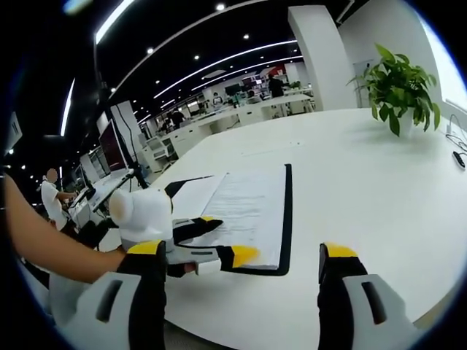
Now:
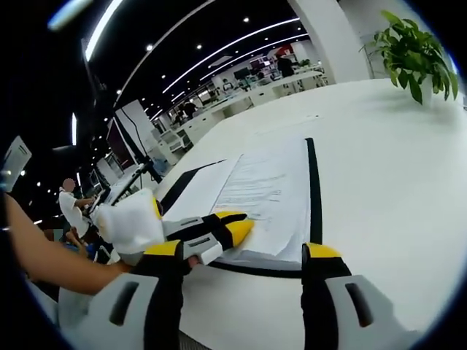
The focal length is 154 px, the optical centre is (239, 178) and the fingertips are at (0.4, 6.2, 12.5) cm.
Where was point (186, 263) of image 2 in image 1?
[180, 267]
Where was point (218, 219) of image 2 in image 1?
[205, 222]
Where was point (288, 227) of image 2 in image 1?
[264, 240]
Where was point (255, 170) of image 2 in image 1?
[239, 189]
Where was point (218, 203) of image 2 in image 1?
[205, 214]
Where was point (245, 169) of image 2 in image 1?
[230, 187]
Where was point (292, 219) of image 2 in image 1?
[267, 233]
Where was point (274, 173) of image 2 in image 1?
[255, 193]
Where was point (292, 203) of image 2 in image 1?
[268, 221]
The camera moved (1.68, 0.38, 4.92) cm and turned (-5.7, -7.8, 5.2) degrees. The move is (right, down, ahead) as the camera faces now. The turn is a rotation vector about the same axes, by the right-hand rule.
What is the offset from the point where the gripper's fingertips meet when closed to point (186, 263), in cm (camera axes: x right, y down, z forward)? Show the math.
Same point in image 1: (180, 267)
Lens distortion: large, but it has little effect on this depth
With the camera's turn undone = (180, 267) rotated by (5.7, 7.8, -5.2) degrees = (212, 248)
Shift in x = 212 - 186 = 26 px
Pixels from centre = 212 - 239 = -27 px
Depth = (focal length × move right - pixels from centre × move ahead) / shift = (154 × 1.68 - (-27) × 4.92) / 26 = (258.72 - (-132.84)) / 26 = 391.56 / 26 = 15.1 cm
Right of the camera ≈ -6.1 cm
Down from the camera ≈ 9.8 cm
From the fingertips = (right, down, depth) - fingertips = (-6.1, 9.8, 15.1) - (0.4, 6.2, 12.5) = (-6.5, 3.6, 2.6) cm
Would the fingertips close on that exact spot? no
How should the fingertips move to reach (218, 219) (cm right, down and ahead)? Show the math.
Same point in image 1: (205, 222)
Lens distortion: too large to triangulate
Depth by eye ≈ 21.8 cm
Right of the camera = (x - centre x) × depth / focal length = (218 - 239) × 21.8 / 154 = -3.0 cm
Down from the camera = (y - centre y) × depth / focal length = (219 - 178) × 21.8 / 154 = 5.8 cm
From the fingertips = (right, down, depth) - fingertips = (-3.0, 5.8, 21.8) - (0.4, 6.2, 12.5) = (-3.4, -0.4, 9.3) cm
Would the fingertips close on that exact spot? no
